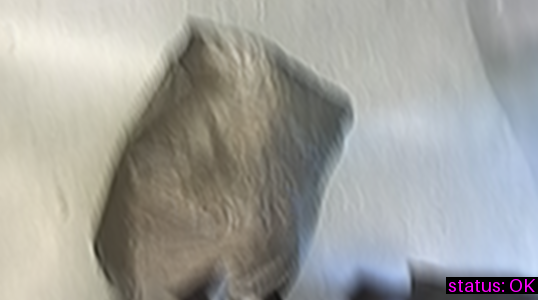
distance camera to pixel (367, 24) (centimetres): 74.2
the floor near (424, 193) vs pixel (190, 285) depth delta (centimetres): 69.2
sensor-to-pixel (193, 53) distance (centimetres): 26.5
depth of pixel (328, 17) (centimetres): 67.4
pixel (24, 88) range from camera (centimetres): 40.9
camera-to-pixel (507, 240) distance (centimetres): 95.8
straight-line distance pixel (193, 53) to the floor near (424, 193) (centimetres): 74.2
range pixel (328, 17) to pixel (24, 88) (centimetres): 59.3
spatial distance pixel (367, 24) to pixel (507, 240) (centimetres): 85.4
